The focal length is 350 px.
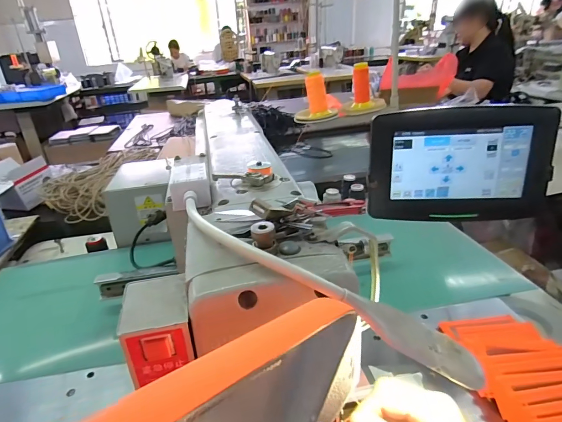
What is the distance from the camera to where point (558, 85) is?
2.14 metres

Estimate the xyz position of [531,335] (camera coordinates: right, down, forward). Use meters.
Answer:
(0.319, 0.160, 0.472)

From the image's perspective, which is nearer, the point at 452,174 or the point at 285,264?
the point at 285,264

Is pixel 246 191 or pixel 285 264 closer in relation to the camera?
pixel 285 264

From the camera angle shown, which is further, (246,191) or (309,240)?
(246,191)

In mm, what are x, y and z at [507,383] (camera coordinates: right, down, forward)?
(246, 188, 401)

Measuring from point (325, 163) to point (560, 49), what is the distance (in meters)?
1.74

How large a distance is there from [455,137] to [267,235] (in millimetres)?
311

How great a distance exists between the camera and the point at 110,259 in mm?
746

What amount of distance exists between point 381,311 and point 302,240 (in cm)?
7.1

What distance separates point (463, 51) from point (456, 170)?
1.86 m

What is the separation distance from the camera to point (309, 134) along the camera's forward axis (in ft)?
4.91

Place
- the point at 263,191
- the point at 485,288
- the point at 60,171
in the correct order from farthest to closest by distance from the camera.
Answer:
the point at 60,171 > the point at 485,288 > the point at 263,191

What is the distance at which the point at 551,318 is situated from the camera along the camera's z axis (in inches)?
26.21

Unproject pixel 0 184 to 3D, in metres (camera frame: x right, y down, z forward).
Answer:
(-0.904, -0.086, 1.076)

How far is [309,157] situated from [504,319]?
3.159ft

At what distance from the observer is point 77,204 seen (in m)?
1.02

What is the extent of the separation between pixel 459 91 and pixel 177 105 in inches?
56.17

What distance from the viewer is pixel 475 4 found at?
1.78 m

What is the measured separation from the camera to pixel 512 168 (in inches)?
17.28

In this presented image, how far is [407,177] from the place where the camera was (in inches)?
17.85

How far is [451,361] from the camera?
0.779 feet

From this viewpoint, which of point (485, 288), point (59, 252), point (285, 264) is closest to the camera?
point (285, 264)
